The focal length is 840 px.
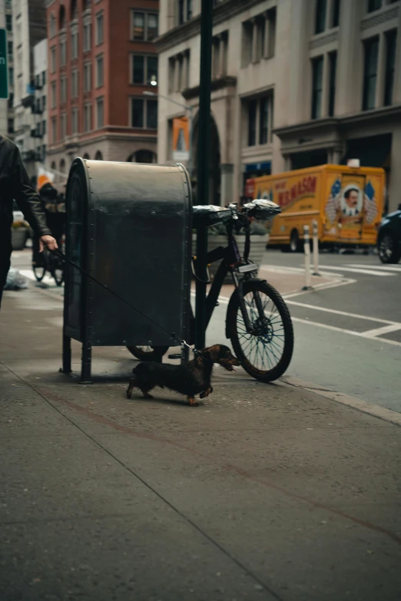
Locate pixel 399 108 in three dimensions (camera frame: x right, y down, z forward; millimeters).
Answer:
(8249, -7947, 34750)

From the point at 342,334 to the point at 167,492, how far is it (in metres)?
6.39

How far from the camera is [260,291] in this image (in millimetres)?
6621

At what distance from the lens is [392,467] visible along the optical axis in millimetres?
4316

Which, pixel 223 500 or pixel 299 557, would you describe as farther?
pixel 223 500

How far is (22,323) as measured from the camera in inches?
401

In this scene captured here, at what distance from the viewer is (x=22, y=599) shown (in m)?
2.73

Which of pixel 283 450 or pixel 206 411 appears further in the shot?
pixel 206 411

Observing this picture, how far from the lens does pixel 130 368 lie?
711cm

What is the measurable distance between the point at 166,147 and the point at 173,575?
5898 cm

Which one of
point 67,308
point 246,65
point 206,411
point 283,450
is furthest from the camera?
point 246,65

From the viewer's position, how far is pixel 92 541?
320cm

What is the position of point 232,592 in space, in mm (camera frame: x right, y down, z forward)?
(107, 976, 2809)

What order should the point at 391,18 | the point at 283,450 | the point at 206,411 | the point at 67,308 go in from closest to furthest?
the point at 283,450, the point at 206,411, the point at 67,308, the point at 391,18

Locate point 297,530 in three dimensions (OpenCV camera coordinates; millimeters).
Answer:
(391, 924, 3379)

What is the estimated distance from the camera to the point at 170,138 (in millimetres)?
60625

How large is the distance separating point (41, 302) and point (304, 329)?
459 cm

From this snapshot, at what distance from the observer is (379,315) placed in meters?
11.5

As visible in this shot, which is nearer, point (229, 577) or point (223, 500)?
point (229, 577)

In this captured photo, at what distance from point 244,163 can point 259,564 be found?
1873 inches

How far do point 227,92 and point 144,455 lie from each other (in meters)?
47.3

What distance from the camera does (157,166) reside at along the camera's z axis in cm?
636

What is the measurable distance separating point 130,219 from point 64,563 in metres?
3.51
